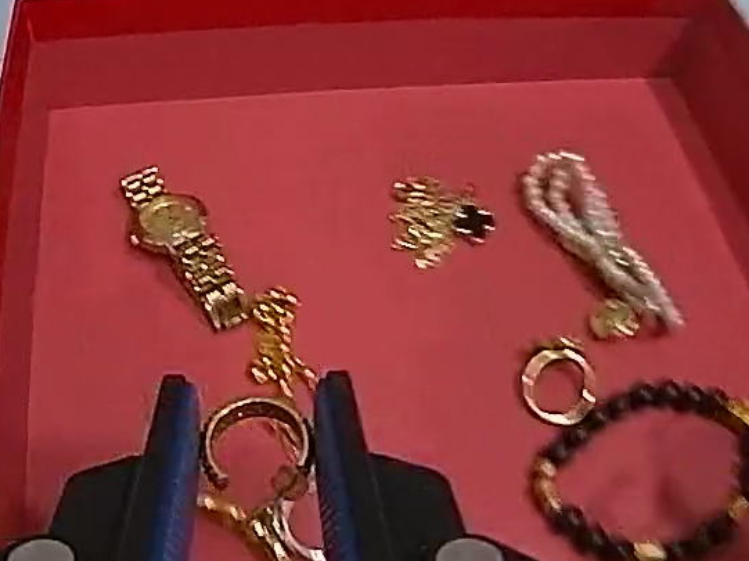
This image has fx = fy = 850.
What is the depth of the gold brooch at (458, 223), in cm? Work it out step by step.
Actual size ≈ 3.3 cm
Edges: (392, 223), (496, 223)
Apparent size = 496 - 392 = 104 px
Depth = focal length × actual size / apparent size = 850 × 3.3 / 104 = 27.0 cm
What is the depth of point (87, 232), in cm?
25.3
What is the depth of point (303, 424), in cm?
21.4
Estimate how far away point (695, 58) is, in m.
0.284
